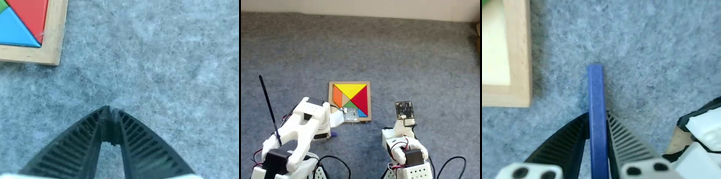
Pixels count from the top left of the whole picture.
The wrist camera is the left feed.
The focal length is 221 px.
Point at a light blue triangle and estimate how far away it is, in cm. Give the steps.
Position in the image: (7, 29)
Endpoints: (4, 43), (7, 8)
Span in pixels = √((7 − 4)² + (43 − 8)²) = 35 px
Real span ≈ 2.3 cm
Distance from the camera = focal length × real span ÷ span in pixels = 221 × 2.3 ÷ 35 = 14.5 cm
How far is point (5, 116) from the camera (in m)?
0.139
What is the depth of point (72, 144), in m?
0.094
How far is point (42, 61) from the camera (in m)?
0.135
